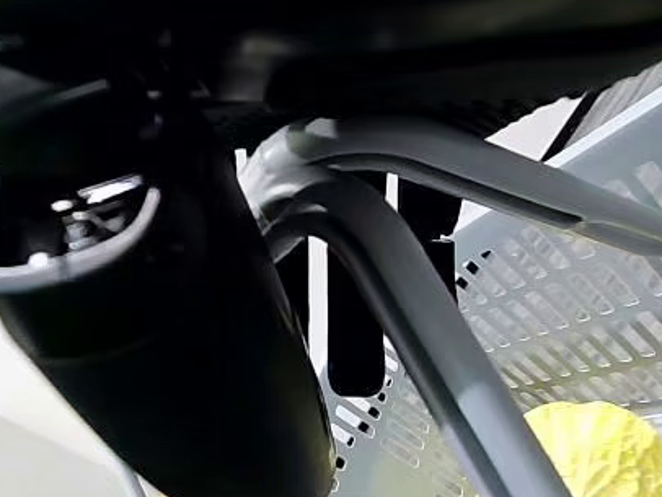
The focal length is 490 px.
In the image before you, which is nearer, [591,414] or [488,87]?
[488,87]

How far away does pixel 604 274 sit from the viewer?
0.290 metres

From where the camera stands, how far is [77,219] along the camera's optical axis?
5.7 centimetres

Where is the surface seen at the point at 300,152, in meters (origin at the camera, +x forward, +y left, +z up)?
(0.077, 0.005, 0.014)

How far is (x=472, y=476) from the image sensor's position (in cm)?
7.3

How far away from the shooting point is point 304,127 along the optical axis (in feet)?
0.244

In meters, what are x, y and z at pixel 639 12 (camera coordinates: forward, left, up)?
(0.056, -0.032, 0.025)

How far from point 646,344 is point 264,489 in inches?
11.22

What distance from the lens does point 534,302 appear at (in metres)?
0.319

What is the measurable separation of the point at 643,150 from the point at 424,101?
0.693ft

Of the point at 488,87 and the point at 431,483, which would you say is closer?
the point at 488,87

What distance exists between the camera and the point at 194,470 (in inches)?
2.88

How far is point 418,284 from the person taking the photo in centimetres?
7.4

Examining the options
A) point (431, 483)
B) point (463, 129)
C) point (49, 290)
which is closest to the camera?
point (49, 290)

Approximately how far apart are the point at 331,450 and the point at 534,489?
3.7 cm

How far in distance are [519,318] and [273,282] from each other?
296 millimetres

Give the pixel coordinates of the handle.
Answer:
(478,396)

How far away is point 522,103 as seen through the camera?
0.238ft
